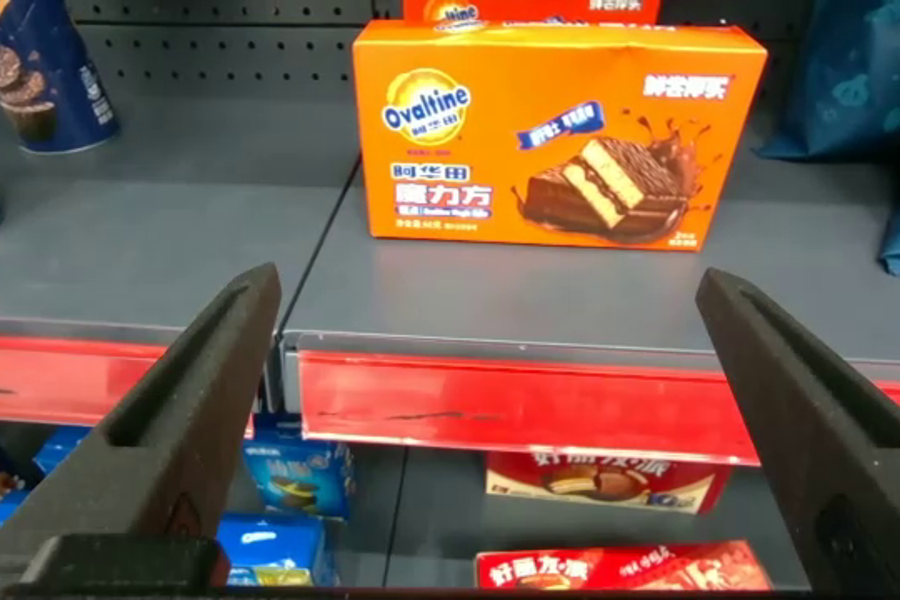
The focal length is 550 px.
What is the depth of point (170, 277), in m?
0.282
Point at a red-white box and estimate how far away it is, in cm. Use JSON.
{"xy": [717, 565], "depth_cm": 47.2}
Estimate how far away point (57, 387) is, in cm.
25.6
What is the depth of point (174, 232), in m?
0.318
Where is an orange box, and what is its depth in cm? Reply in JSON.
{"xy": [550, 130], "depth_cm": 26.9}
